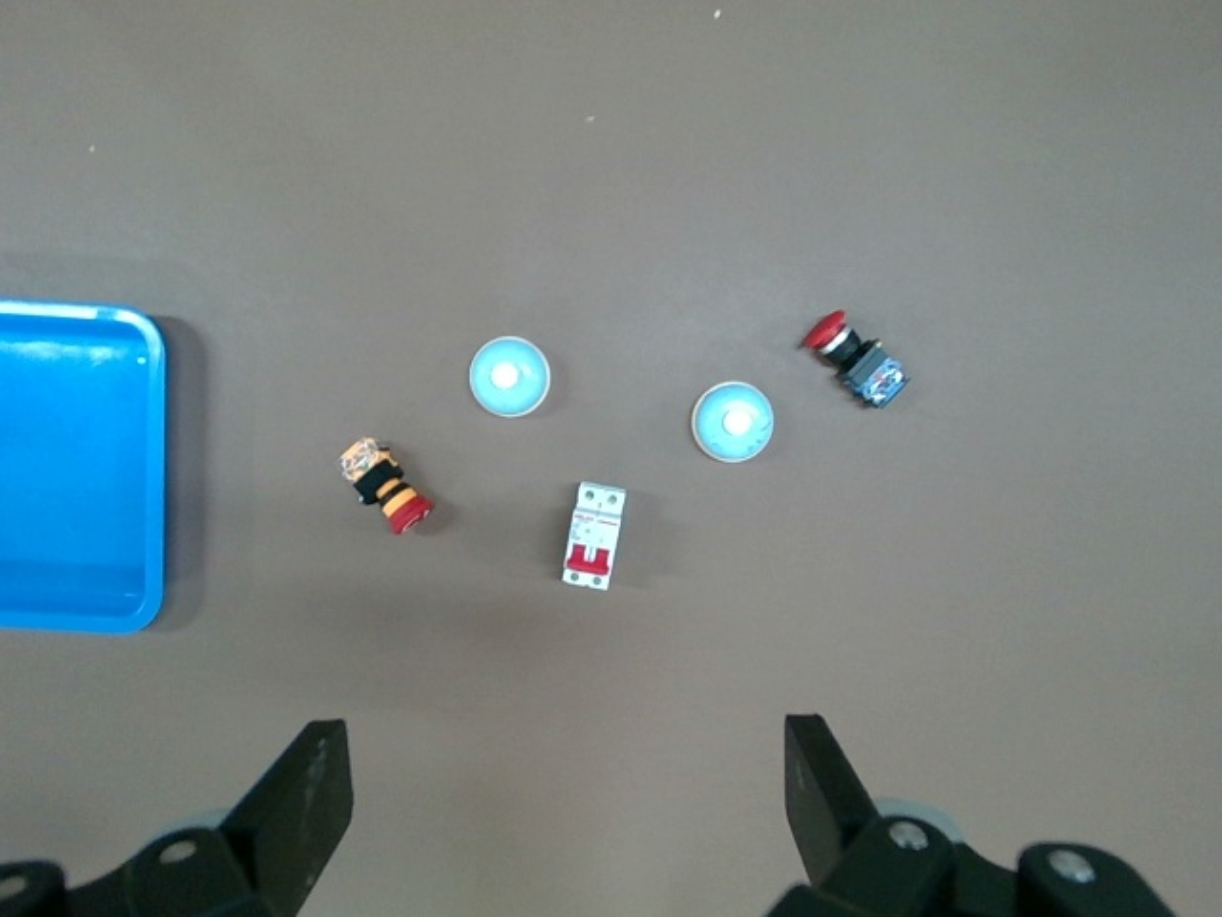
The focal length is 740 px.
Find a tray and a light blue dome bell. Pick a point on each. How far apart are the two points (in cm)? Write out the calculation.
Tray: at (83, 367), depth ≈ 60.4 cm
Light blue dome bell: at (510, 373), depth ≈ 56.1 cm
Gap in the image plane ≈ 36.0 cm
Depth gap = 60.4 − 56.1 = 4.3 cm
Straight-line distance = √(gap in the image plane² + depth gap²) = √(36.0² + 4.3²) = 36.3 cm
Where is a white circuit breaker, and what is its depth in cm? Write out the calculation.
Location: (600, 505)
Edges: (585, 585), (602, 485)
Size in the image = √((602 − 585)² + (585 − 485)²) = 101 px
Physical size ≈ 7.6 cm
Depth = focal length × physical size / size in the image = 740 × 7.6 / 101 = 55.7 cm
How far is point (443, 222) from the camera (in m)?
0.592
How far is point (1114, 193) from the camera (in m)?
0.577
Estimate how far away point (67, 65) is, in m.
0.589
